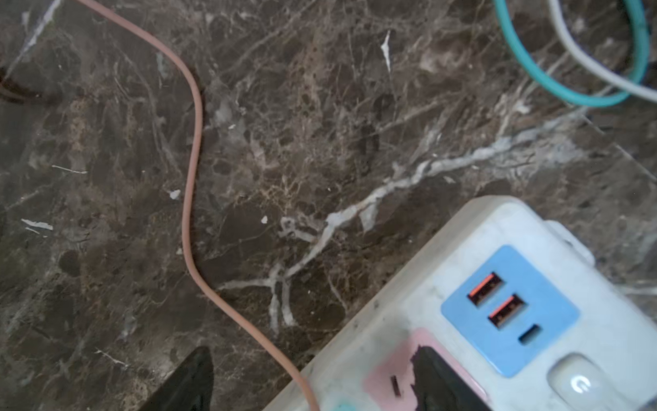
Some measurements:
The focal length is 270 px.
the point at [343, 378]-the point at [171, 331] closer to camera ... The point at [343, 378]
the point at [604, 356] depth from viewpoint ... 9.7 centimeters
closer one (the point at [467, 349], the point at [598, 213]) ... The point at [467, 349]
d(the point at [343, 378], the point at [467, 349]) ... 4.9 centimeters
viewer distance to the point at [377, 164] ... 13.7 centimeters
